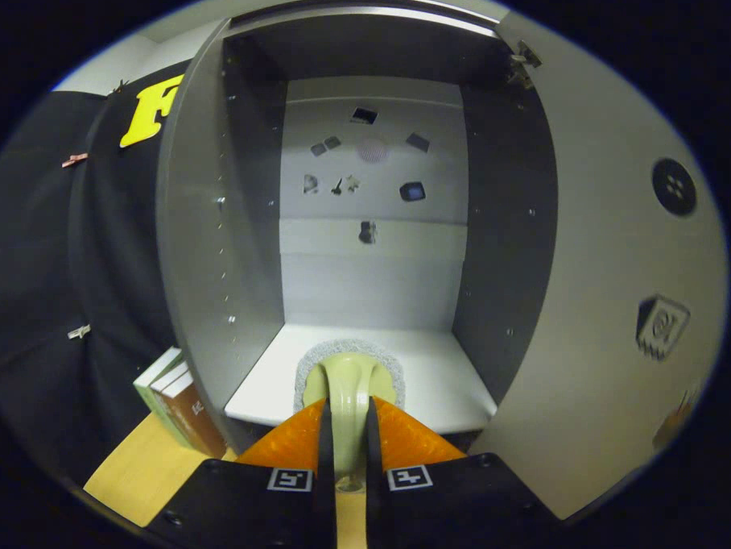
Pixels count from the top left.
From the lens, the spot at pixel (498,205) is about 35.7 centimeters away.
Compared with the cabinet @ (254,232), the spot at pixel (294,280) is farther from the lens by 12.8 centimeters.
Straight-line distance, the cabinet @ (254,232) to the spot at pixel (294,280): 15.9 centimeters.
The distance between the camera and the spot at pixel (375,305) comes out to 52.7 centimeters.
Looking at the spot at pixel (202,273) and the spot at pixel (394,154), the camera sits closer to the spot at pixel (202,273).
